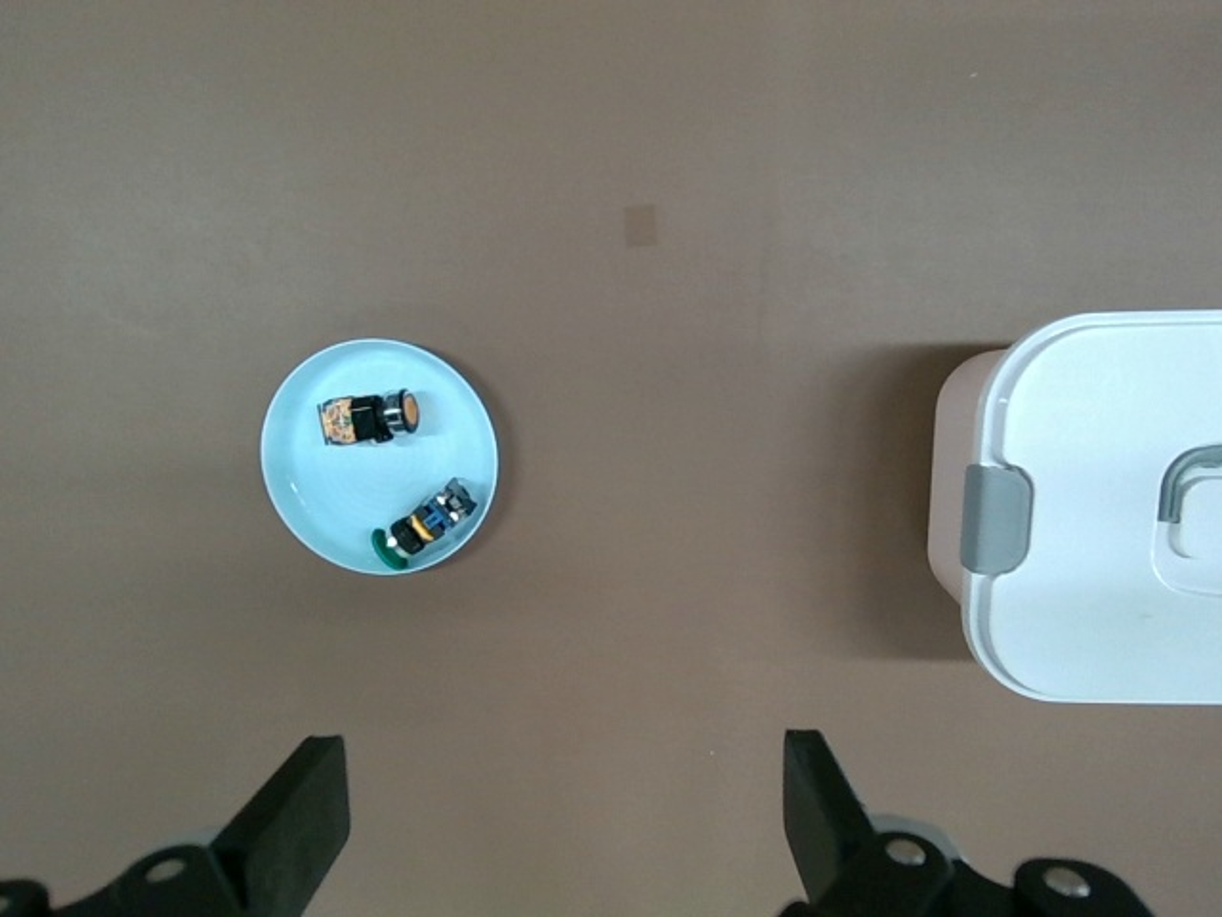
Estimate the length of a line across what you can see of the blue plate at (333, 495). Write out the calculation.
Real size ≈ 18.4 cm
Edge pixels: (262, 457), (497, 457)
Apparent size = 497 - 262 = 235 px
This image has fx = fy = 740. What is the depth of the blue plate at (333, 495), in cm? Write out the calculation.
Distance from the camera = focal length * real size / apparent size = 740 * 18.4 / 235 = 57.9 cm
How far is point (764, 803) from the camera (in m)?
0.628
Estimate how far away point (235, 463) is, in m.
0.590
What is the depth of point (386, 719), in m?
0.623
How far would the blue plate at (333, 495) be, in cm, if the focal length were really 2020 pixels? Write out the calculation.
Distance from the camera = focal length * real size / apparent size = 2020 * 18.4 / 235 = 158.2 cm
